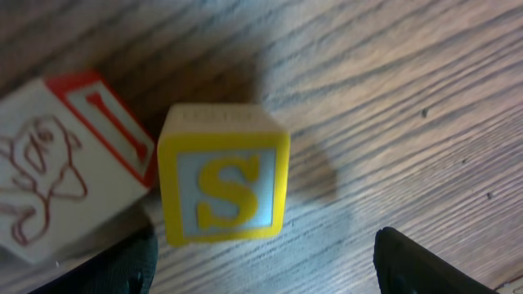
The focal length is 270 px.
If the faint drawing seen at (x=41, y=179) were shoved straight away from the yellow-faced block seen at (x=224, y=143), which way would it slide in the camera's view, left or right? left
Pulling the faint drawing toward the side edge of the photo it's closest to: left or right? left
